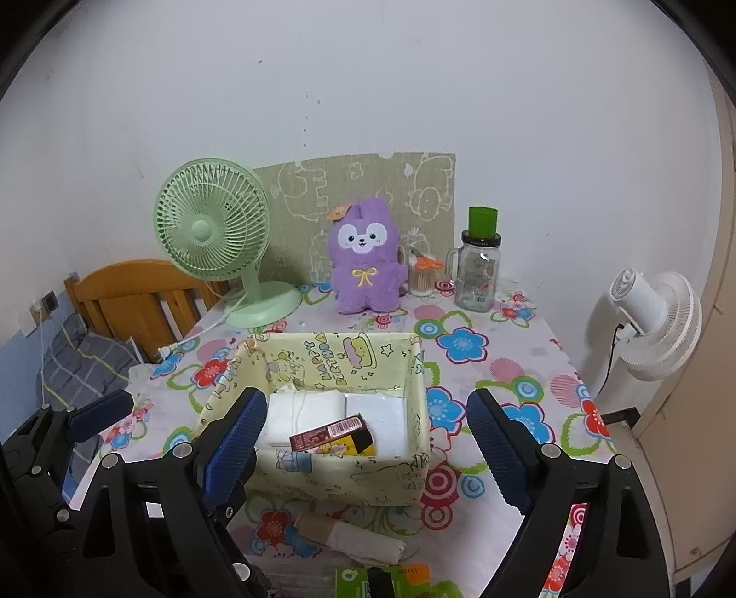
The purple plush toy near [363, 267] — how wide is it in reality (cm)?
Approx. 13 cm

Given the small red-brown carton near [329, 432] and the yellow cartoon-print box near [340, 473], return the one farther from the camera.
The small red-brown carton

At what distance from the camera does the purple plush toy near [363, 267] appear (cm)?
Approx. 50 cm

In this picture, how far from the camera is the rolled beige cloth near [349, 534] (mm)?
Approx. 191 mm

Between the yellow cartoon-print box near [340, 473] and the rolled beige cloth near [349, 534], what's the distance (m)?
Approx. 0.08 m

